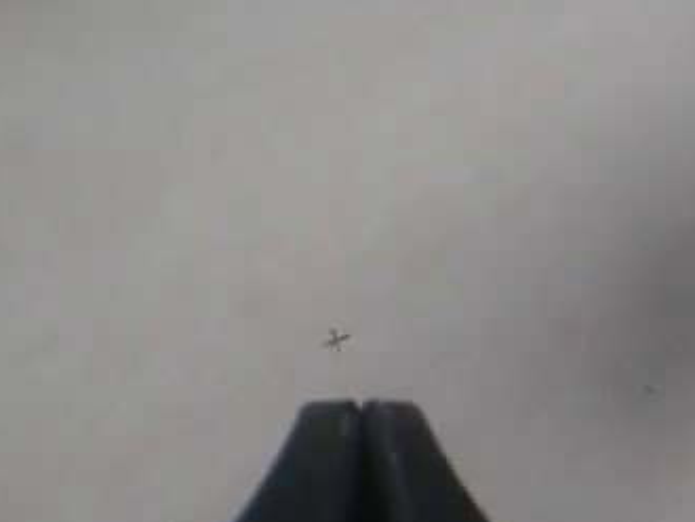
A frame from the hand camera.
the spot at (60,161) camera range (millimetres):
374
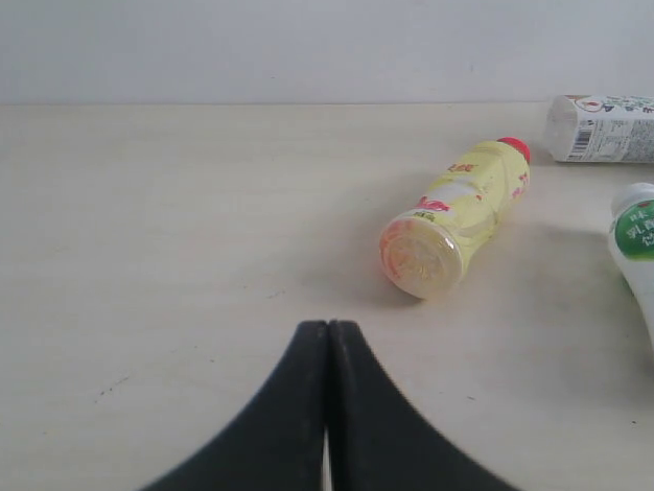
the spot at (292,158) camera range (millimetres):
543
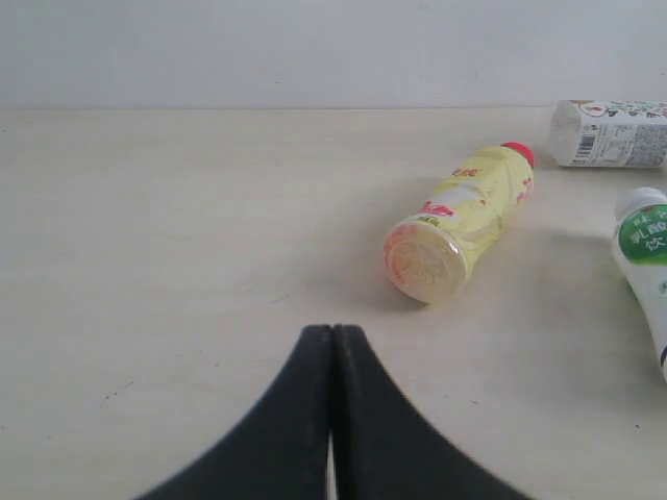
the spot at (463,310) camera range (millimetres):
368
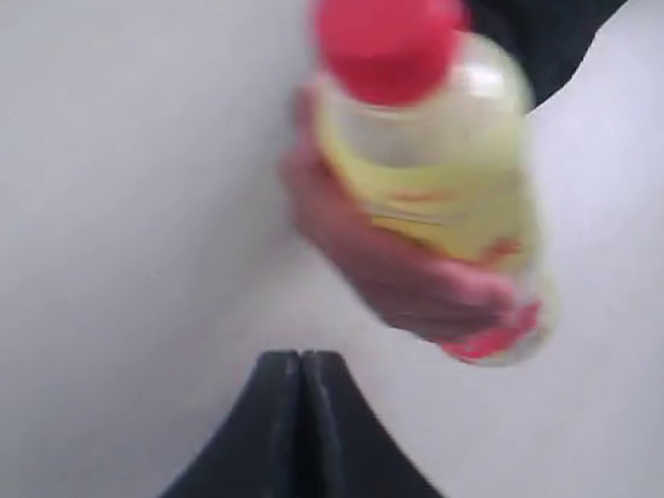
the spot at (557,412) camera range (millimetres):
441
